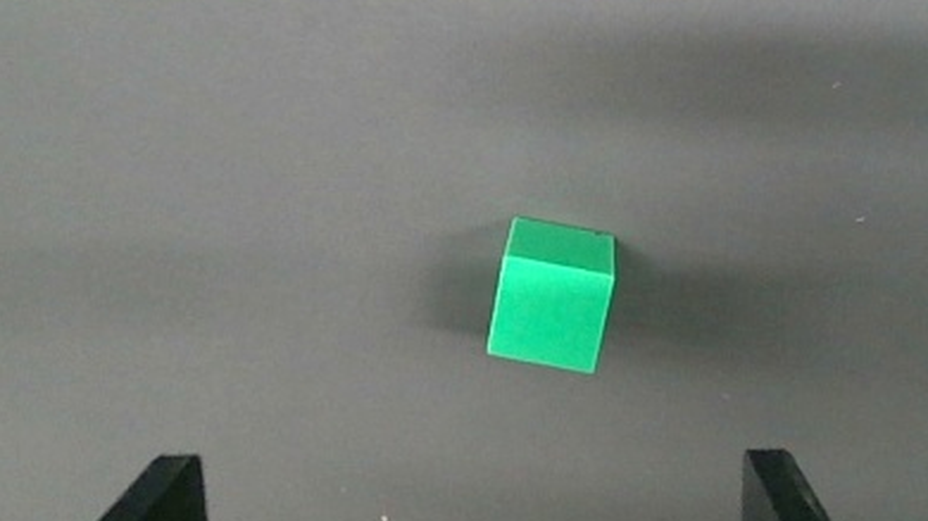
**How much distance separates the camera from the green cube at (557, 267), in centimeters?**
27.9 centimeters

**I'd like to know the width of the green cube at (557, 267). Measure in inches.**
1.3 inches

